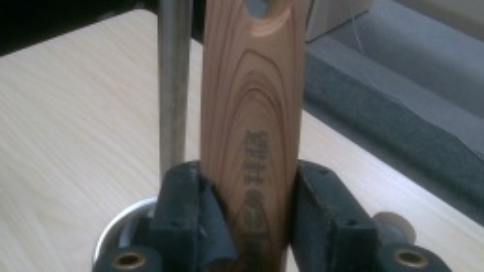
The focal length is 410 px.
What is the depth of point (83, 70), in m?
0.577
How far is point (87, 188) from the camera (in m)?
0.446
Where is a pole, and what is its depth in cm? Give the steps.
Pixel: (175, 55)
Endpoints: (158, 58), (188, 59)
Size in the image = sqrt((188 - 158)^2 + (59 - 58)^2) = 30 px
True size: about 1.8 cm
Depth = focal length * true size / size in the image = 410 * 1.8 / 30 = 24.6 cm
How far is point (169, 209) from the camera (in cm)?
8.1
